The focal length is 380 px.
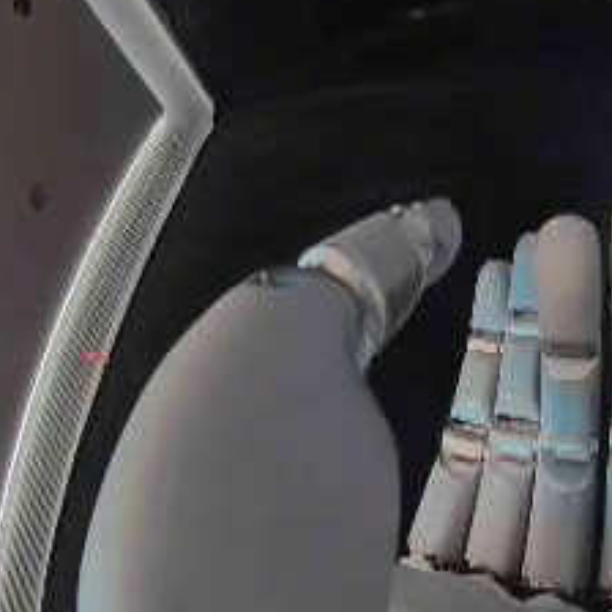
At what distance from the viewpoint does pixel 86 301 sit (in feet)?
4.055

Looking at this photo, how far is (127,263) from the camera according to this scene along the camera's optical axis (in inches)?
51.86

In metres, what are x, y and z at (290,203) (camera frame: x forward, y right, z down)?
(0.954, -0.042, -0.209)

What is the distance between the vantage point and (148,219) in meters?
1.367

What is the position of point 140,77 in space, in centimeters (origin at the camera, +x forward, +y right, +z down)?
(132.0, -66.1, -70.3)

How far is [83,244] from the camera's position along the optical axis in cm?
128.4

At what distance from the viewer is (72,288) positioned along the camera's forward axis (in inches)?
49.39

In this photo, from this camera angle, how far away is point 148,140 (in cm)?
139.9

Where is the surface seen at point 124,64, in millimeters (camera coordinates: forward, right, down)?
(1266, -712, -729)

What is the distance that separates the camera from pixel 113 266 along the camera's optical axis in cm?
129.5

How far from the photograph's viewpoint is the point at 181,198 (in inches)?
55.17

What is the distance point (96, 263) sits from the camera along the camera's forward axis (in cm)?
126.5
